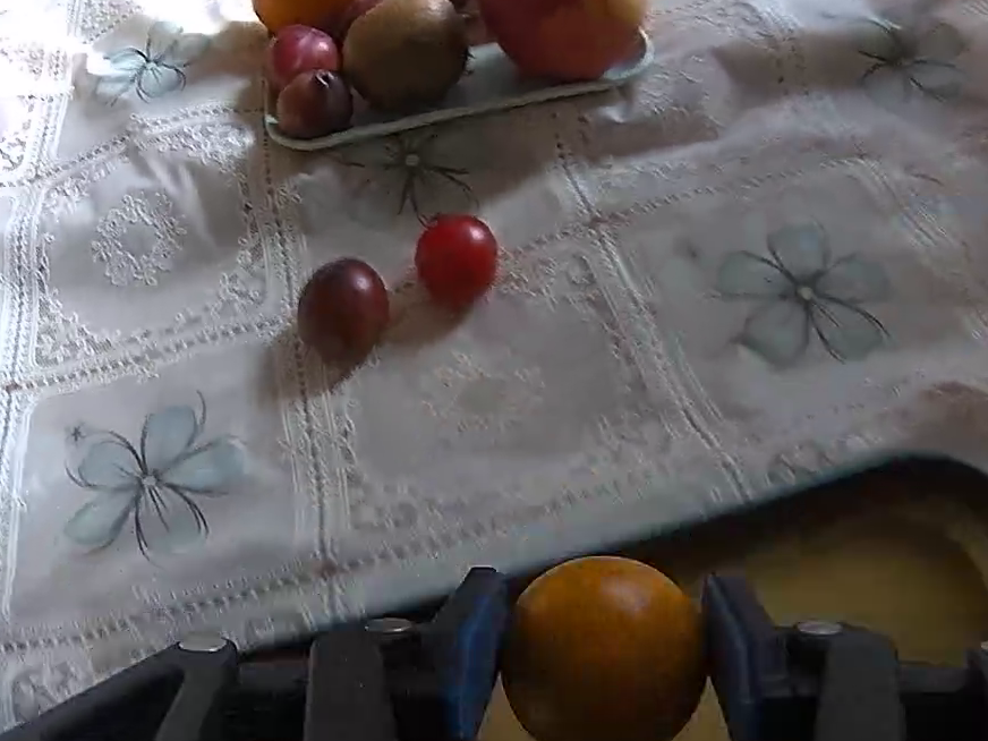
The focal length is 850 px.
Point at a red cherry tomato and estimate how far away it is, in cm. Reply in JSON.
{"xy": [457, 260], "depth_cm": 33.1}
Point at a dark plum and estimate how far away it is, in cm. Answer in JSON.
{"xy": [343, 307], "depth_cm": 31.5}
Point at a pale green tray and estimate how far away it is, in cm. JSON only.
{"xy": [488, 101], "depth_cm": 38.3}
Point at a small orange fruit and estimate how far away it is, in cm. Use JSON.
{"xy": [604, 664], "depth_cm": 12.3}
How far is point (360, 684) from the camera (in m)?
0.085
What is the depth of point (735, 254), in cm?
35.2
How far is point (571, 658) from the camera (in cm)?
12.4
